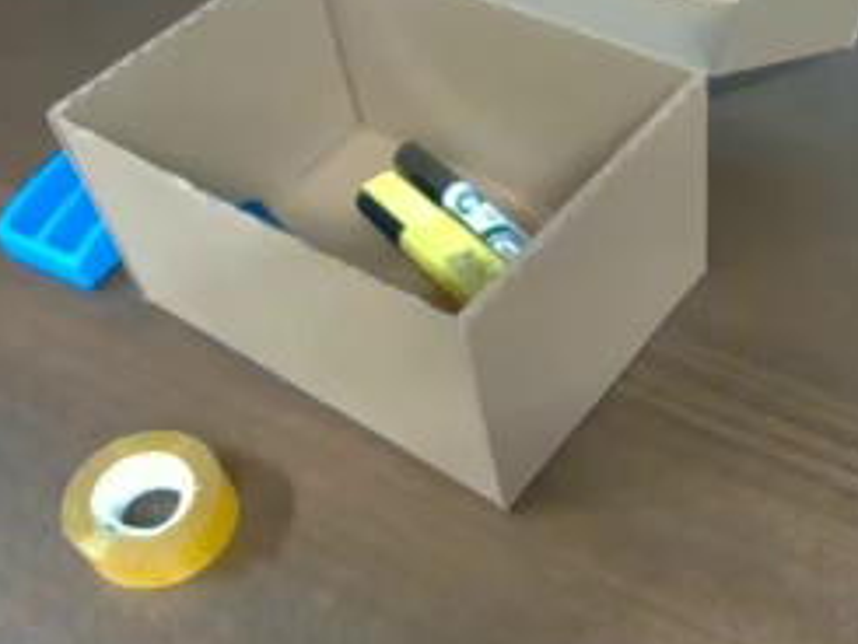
the depth at the yellow highlighter, in centimetres? Just the number.
48.2
The yellow tape roll — depth, in centimetres? Just the number.
40.6
check: width of the yellow tape roll < 3 centimetres? Answer yes or no.
No
